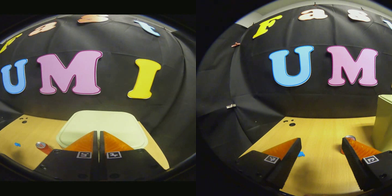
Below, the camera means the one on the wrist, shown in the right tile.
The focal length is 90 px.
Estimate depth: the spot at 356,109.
51.3 centimetres
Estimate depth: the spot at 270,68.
63.6 centimetres
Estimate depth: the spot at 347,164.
21.8 centimetres
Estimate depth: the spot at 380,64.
31.9 centimetres
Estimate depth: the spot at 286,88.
64.5 centimetres
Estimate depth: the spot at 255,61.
66.8 centimetres
